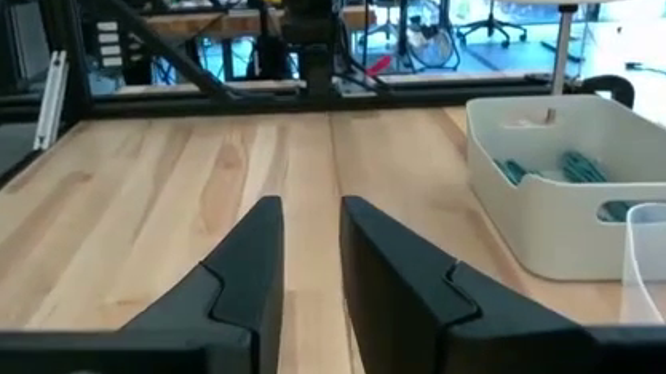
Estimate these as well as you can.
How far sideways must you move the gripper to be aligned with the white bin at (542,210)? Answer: right 177 mm
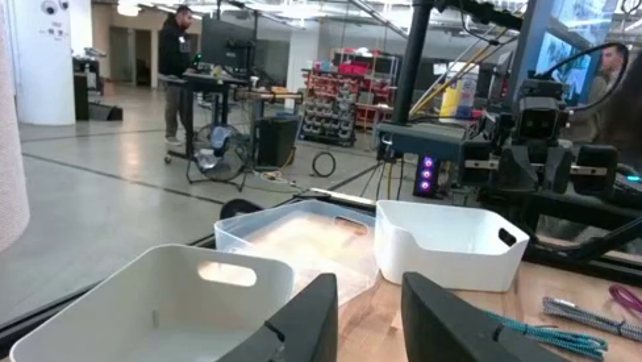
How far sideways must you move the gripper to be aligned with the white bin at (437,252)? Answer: right 102 mm
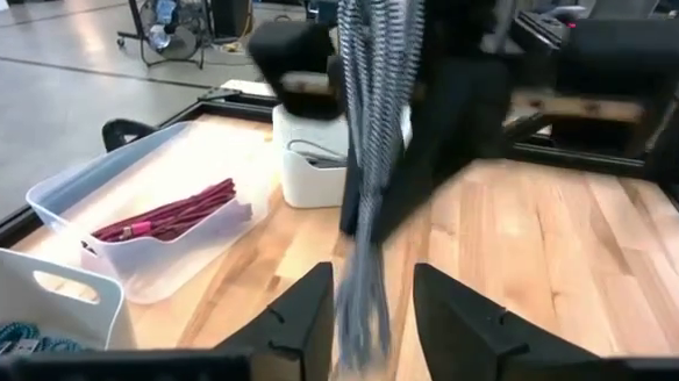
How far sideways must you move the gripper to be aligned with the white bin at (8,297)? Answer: left 265 mm
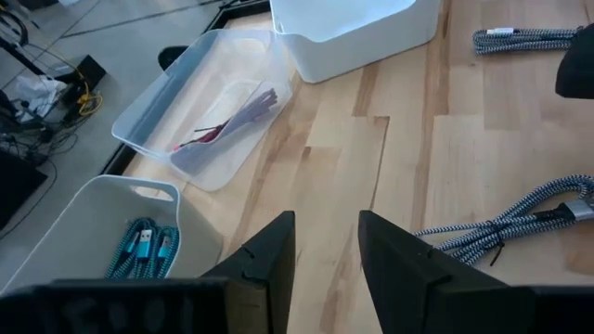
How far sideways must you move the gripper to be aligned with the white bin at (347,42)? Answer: right 45 mm
